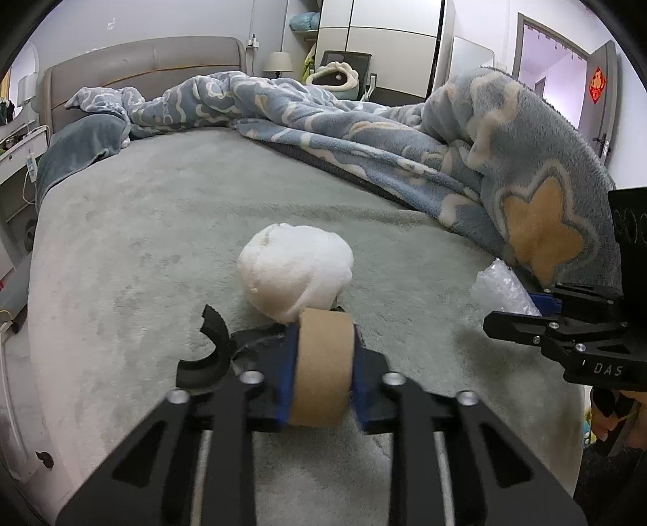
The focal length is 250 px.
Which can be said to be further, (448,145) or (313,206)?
(448,145)

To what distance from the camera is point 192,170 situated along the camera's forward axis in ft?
1.209

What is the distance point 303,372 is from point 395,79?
2141 millimetres

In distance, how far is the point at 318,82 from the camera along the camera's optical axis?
59.43 inches

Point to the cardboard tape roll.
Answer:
(322, 370)

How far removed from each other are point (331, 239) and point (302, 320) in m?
0.061

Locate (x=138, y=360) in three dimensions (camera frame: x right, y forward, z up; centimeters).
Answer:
(-12.1, 12.3, -6.1)

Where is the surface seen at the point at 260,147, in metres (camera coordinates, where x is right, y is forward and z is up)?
(-0.134, 0.492, 0.266)

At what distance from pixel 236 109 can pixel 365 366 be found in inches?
31.61

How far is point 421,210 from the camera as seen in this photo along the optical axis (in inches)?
11.64

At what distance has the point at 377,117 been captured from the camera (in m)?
0.361

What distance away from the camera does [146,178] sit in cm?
34.4

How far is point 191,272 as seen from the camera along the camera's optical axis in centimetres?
18.8

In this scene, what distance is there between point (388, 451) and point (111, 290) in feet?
0.789

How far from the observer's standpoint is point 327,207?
0.890ft

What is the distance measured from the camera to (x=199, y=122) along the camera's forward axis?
683 millimetres

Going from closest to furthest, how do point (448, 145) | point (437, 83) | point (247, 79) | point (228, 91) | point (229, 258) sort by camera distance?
point (229, 258) < point (448, 145) < point (247, 79) < point (228, 91) < point (437, 83)

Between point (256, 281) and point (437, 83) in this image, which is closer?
point (256, 281)
